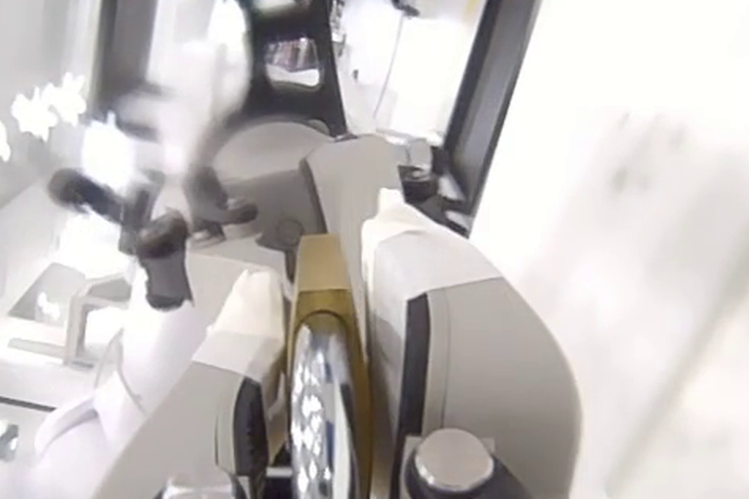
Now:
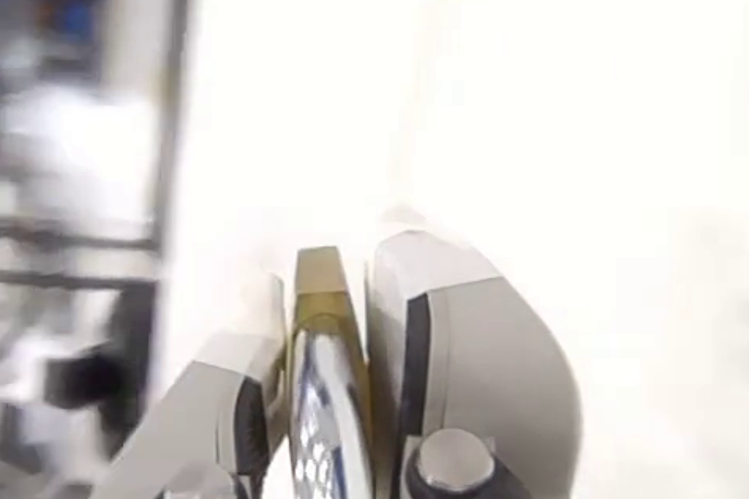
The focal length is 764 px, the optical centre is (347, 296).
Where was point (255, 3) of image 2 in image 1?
out of view
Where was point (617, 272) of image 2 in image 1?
out of view
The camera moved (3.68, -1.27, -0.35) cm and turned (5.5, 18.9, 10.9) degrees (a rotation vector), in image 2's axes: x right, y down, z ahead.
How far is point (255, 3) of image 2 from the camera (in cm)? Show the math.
Same point in image 1: out of view, so can't triangulate
Estimated depth ≈ 43.6 cm
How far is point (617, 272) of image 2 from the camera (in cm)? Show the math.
Same point in image 1: out of view, so can't triangulate
Estimated depth ≈ 18.5 cm
